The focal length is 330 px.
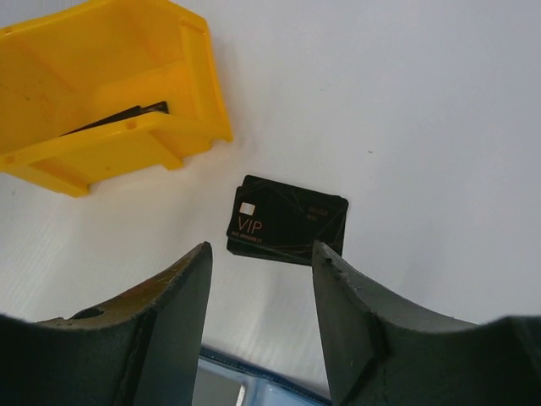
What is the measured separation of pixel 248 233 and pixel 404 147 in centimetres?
14.3

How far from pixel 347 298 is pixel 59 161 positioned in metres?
0.237

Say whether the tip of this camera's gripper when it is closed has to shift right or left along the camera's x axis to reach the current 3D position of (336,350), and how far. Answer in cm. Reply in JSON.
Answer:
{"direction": "right", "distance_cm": 2.4}

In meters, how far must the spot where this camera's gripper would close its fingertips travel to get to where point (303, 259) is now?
0.109

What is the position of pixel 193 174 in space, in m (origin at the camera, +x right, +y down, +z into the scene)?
(-0.066, -0.026, 0.285)

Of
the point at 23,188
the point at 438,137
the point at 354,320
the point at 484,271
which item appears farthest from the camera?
the point at 23,188

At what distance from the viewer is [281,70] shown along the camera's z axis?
0.300 metres

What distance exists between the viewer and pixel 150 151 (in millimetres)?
252

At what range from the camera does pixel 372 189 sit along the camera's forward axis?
0.260 meters

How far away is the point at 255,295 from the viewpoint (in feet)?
0.826

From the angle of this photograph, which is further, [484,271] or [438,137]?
[438,137]

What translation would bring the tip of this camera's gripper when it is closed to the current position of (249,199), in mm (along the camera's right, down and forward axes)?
(-14, -25, 122)

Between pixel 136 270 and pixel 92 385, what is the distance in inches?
9.20

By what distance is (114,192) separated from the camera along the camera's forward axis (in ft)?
0.953

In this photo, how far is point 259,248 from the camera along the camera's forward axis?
259mm

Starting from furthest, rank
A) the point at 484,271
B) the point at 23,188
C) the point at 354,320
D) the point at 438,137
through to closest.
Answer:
the point at 23,188
the point at 438,137
the point at 484,271
the point at 354,320

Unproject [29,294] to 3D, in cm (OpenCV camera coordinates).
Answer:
(-20.5, 7.6, 27.6)

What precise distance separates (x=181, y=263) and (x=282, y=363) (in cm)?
16.0

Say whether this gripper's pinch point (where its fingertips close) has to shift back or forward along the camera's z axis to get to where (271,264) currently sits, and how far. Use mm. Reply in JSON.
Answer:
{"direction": "forward", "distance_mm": 108}

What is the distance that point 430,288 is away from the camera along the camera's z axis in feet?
0.774

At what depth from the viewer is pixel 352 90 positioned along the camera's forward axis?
0.936 feet

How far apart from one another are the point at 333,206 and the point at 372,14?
18.8cm

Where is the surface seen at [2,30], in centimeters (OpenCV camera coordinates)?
(-20.7, -13.5, 25.2)

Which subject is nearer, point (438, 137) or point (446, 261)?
point (446, 261)

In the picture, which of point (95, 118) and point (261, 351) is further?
point (95, 118)

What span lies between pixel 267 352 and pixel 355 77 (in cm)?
23.7

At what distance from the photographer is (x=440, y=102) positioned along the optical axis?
0.891 ft
